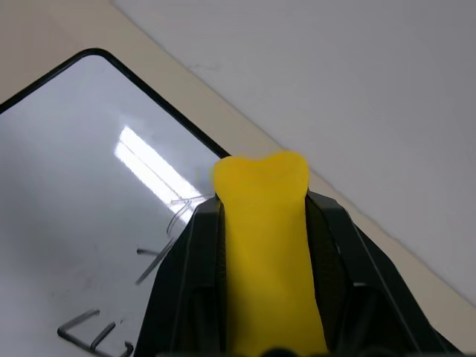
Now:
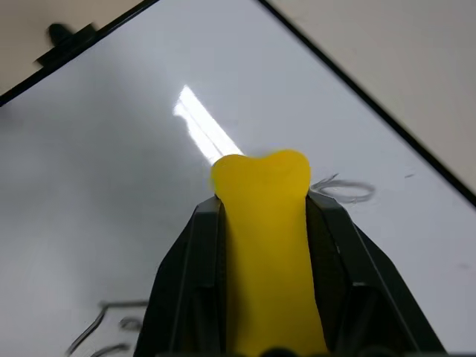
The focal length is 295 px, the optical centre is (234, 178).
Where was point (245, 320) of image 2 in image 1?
moved
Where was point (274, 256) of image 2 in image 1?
moved
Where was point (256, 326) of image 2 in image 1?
moved
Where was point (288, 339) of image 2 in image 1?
on the gripper
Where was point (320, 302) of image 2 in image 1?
on the gripper
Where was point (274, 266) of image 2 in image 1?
moved
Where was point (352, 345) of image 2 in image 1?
on the gripper
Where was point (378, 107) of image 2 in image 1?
hidden
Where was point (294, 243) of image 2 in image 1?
moved
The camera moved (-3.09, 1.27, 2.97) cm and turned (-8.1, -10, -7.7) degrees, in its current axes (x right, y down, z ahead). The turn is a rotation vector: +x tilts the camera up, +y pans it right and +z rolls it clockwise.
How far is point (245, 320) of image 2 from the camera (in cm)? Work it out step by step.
In image 1: it moved, so can't triangulate
Depth by eye ≈ 8.3 cm
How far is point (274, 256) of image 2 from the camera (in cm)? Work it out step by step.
In image 1: it moved, so can't triangulate
Depth by eye ≈ 8.3 cm
